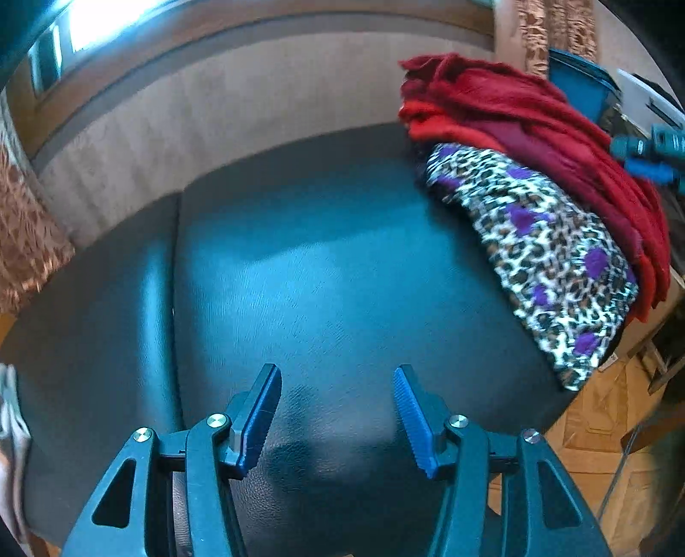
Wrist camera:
Question: Along the viewing direction, how far away is the spot at x=449, y=386? A rough figure will do. Don't use digits.
Answer: One hundred forty-eight millimetres.

Question: camera to the spot at x=403, y=345 distance pls
A rough figure will do. Don't use digits.
Answer: One hundred seventy millimetres.

Question: How far is the spot at x=499, y=154 from where the picture was taken? A rough figure will do. Don't use digits.
Answer: Two hundred thirteen millimetres.

Question: the camera and the spot at x=369, y=93 less than 1000 millimetres apart? (Y/N)
Answer: Y.

Question: distance from camera to the spot at x=405, y=282? A rough figure will do. Don't use digits.
Answer: Two hundred one millimetres.

